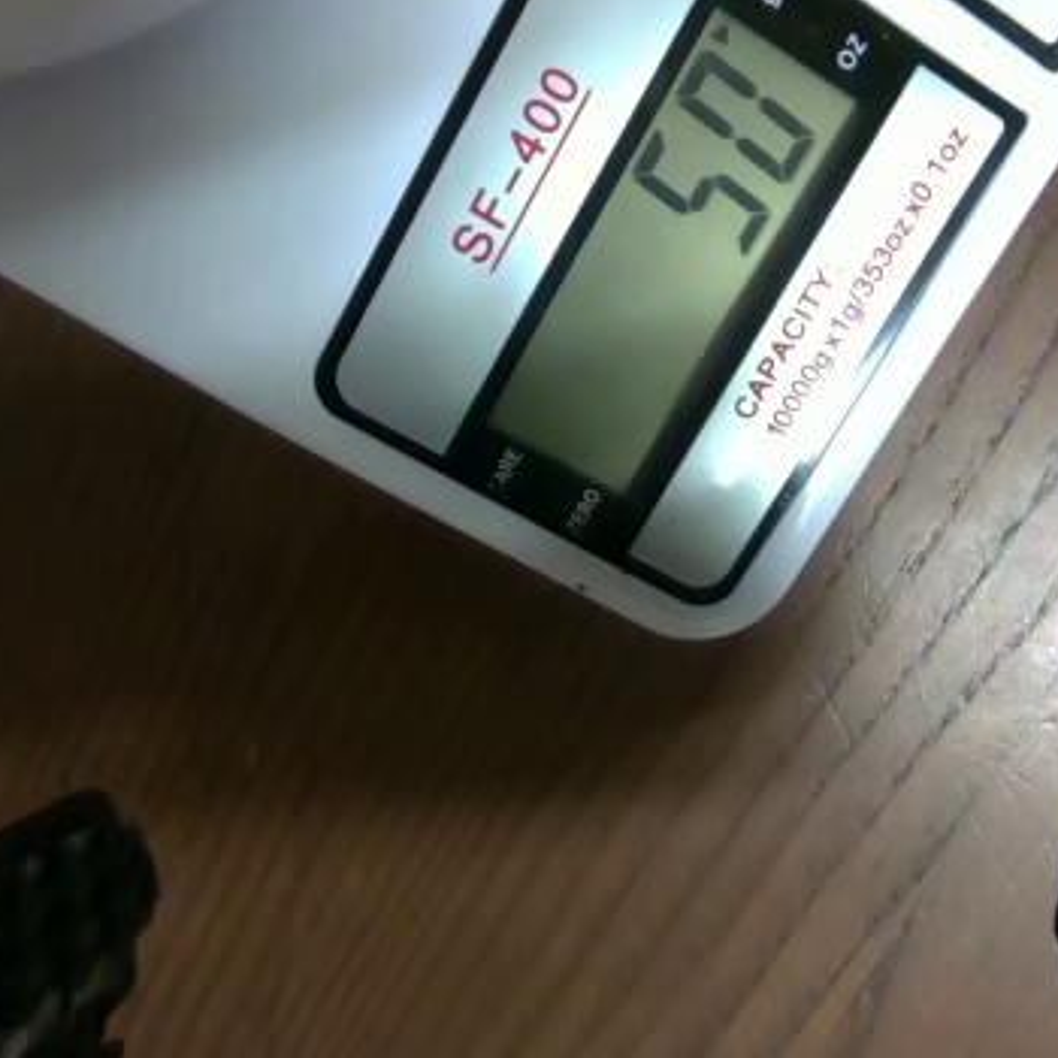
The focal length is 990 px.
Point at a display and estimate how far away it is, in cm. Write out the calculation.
Position in the image: (717, 179)
Opposite edges: (560, 458), (788, 59)
Size in the image = √((788 - 560)² + (458 - 59)²) = 460 px
Actual size ≈ 5.2 cm
Depth = focal length × actual size / size in the image = 990 × 5.2 / 460 = 11.2 cm
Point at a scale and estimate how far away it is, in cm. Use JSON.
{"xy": [557, 228], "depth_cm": 11.2}
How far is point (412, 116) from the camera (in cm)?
10.8
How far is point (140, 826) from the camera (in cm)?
15.0
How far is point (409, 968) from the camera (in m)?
0.15
